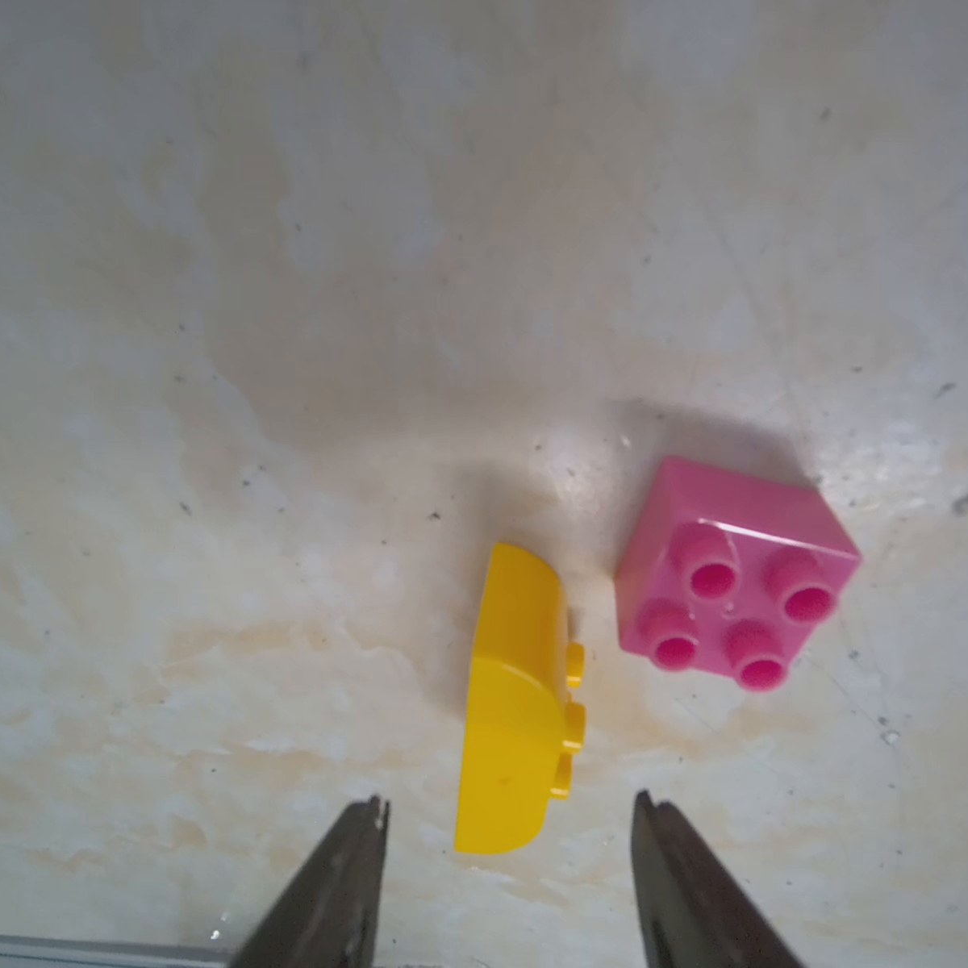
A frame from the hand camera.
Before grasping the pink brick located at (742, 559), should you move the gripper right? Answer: Yes
